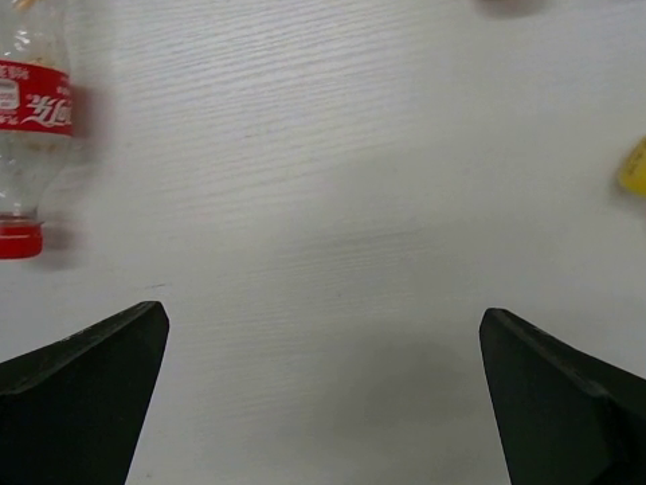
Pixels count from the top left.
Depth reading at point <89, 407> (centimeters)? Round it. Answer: 11
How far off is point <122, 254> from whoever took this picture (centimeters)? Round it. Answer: 31
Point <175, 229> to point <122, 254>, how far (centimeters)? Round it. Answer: 3
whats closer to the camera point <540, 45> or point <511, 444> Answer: point <511, 444>
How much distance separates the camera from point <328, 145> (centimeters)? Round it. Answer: 29
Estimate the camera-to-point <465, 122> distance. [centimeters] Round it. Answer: 29
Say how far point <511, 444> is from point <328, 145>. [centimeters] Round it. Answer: 20
